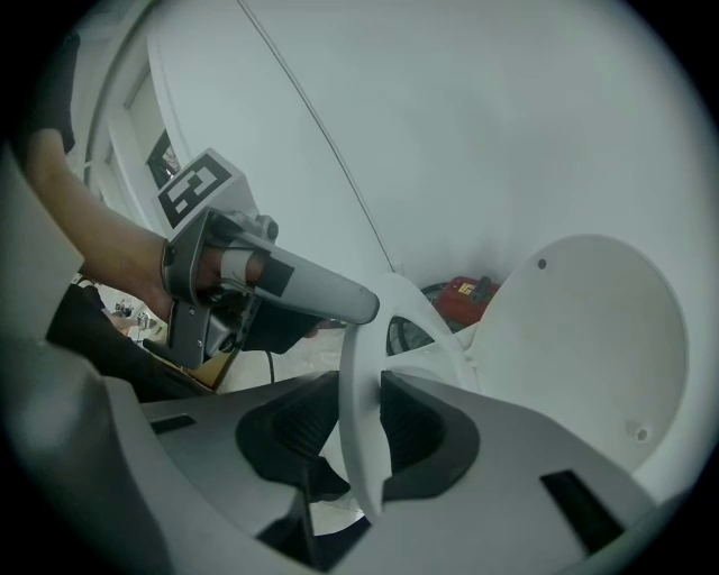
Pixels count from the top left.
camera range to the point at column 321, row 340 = 112.9 cm
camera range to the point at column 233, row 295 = 11.5 cm
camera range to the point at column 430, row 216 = 66.1 cm
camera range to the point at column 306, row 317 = 13.0 cm
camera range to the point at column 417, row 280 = 87.5 cm
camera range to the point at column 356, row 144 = 51.9 cm
